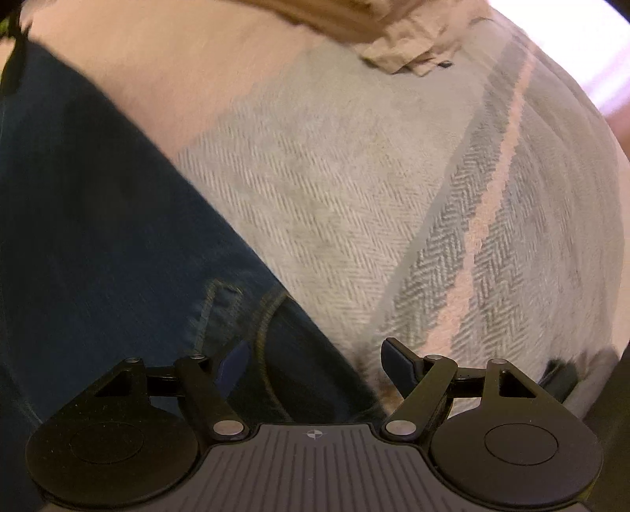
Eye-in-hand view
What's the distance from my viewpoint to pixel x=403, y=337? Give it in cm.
About 19.5 cm.

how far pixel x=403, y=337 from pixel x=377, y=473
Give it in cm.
About 16.3 cm.

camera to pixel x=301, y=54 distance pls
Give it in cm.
About 25.8 cm.

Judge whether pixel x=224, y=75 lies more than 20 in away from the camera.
No.

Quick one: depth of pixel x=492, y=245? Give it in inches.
About 9.1 in.

